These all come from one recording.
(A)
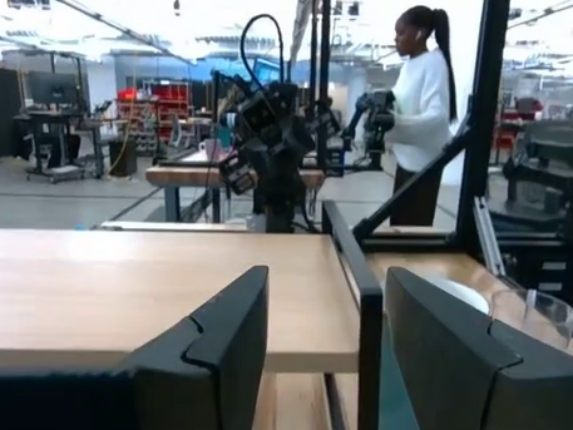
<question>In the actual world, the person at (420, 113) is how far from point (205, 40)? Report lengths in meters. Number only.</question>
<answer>3.40</answer>
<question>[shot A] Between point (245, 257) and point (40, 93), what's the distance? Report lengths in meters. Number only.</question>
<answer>5.04</answer>
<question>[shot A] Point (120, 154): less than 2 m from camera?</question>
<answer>Nope</answer>
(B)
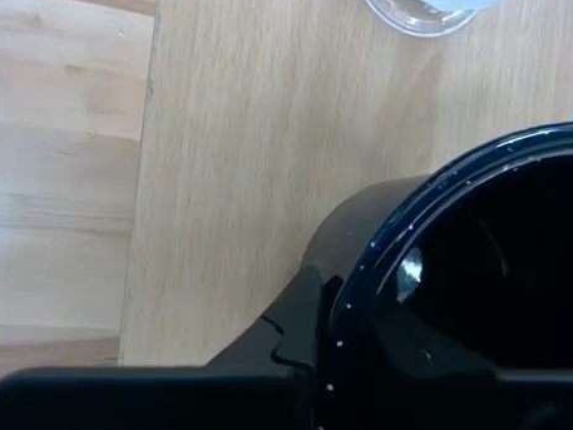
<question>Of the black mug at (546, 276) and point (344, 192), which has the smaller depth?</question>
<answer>black mug at (546, 276)</answer>
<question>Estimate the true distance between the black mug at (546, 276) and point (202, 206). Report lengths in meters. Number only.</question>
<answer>0.14</answer>
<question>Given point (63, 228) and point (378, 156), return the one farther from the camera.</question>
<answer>point (63, 228)</answer>
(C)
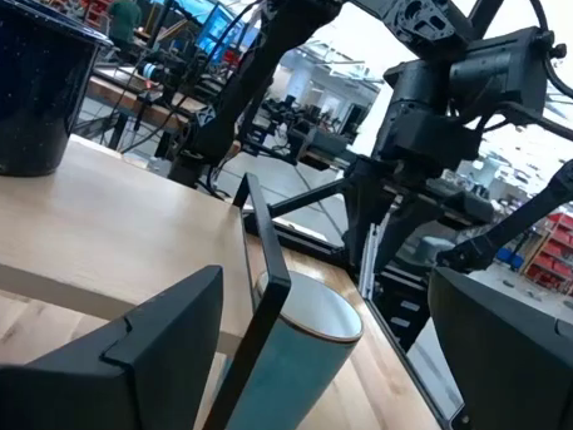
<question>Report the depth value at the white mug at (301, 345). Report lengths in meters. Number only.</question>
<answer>0.29</answer>
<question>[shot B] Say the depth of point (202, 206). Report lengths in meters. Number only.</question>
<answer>0.17</answer>
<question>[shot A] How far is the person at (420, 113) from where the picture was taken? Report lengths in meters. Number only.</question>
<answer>1.77</answer>
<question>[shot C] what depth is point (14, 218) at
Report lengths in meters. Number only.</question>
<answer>0.20</answer>
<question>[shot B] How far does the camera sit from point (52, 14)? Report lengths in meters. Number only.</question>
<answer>0.28</answer>
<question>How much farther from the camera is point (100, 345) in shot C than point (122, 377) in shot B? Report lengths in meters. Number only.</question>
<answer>0.03</answer>
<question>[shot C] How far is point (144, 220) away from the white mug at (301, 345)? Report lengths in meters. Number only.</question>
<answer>0.14</answer>
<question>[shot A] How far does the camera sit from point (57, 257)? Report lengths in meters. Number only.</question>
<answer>0.32</answer>
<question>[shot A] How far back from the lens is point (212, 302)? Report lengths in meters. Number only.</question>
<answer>0.08</answer>
